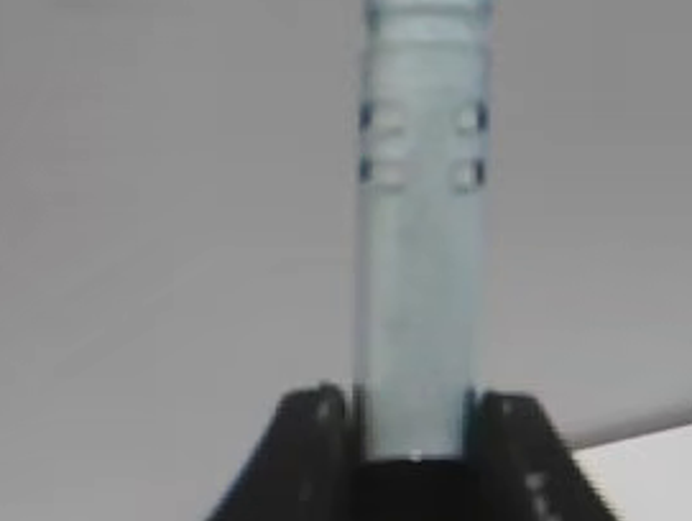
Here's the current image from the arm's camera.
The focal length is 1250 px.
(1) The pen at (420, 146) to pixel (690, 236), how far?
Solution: ~0.255 meters
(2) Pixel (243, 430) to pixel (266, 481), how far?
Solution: ~0.218 meters
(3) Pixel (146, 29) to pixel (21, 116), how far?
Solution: ~0.028 meters
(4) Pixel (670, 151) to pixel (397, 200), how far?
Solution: ~0.228 meters
